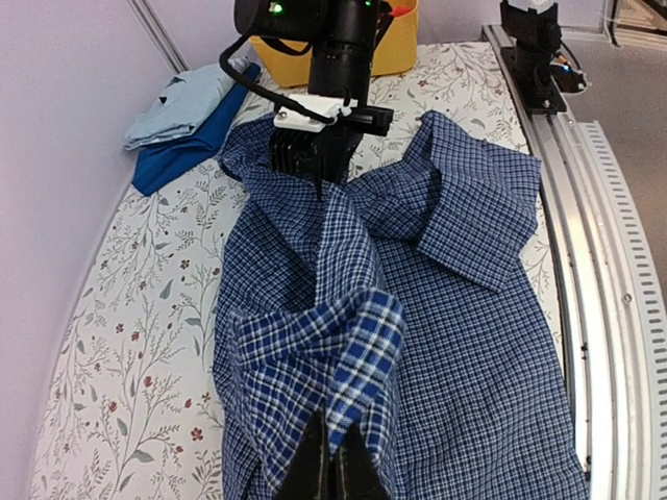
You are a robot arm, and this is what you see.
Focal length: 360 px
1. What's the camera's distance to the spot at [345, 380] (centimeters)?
8.9 cm
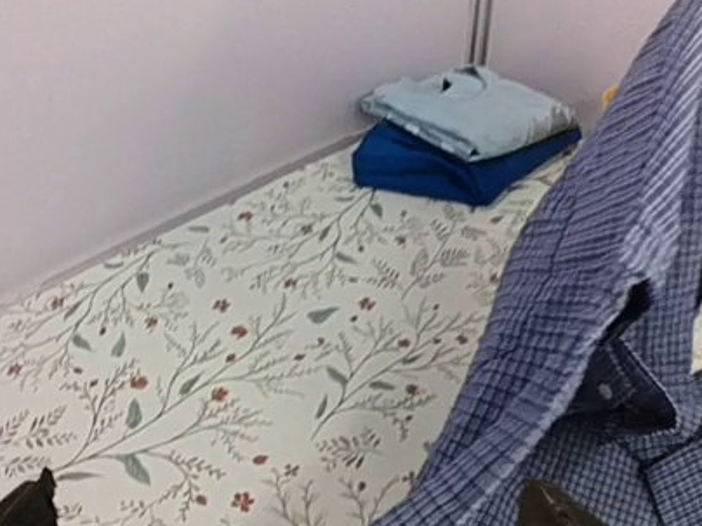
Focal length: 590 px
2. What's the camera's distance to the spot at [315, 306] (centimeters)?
57.7 cm
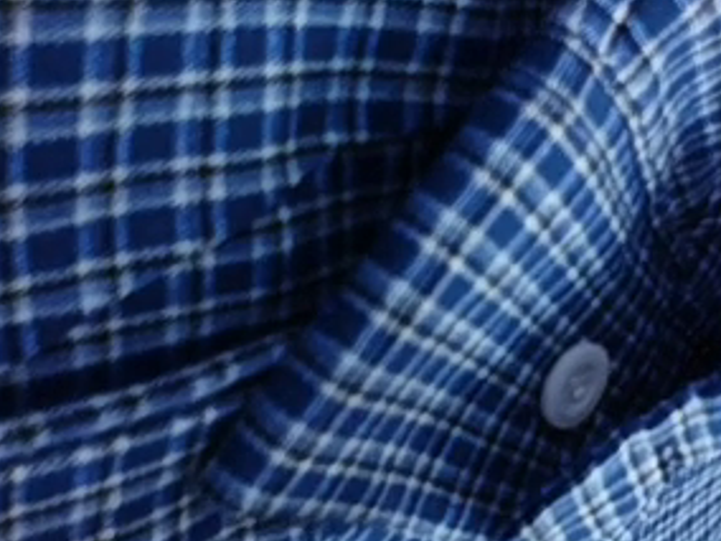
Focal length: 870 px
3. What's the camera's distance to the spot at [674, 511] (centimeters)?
18.0 cm
